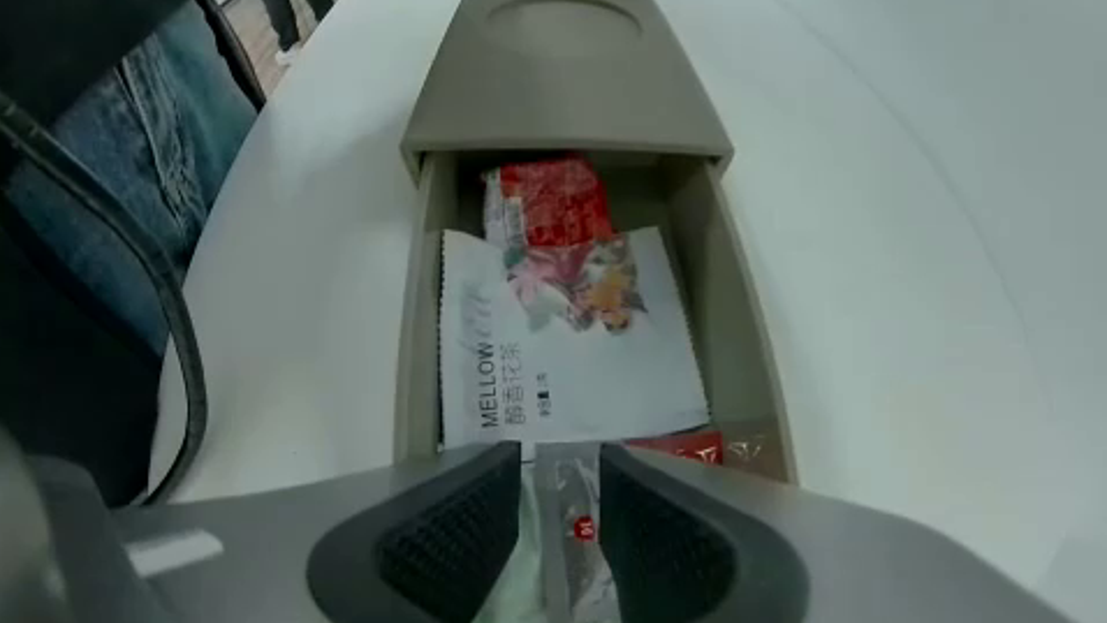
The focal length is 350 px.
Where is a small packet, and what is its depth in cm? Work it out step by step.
Location: (552, 202)
Endpoints: (485, 212), (604, 195)
Size in pixels = sqrt((604 - 485)**2 + (212 - 195)**2) = 120 px
Real size ~ 5.4 cm
Depth = focal length * real size / size in pixels = 350 * 5.4 / 120 = 15.8 cm
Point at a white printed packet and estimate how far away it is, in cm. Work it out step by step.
Location: (561, 341)
Endpoints: (568, 246), (575, 441)
Size in pixels = sqrt((575 - 568)**2 + (441 - 246)**2) = 195 px
Real size ~ 7.2 cm
Depth = focal length * real size / size in pixels = 350 * 7.2 / 195 = 12.9 cm
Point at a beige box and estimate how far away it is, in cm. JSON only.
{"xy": [499, 103], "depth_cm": 11.8}
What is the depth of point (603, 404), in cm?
11.9
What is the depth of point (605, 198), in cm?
15.8
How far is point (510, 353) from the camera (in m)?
0.12
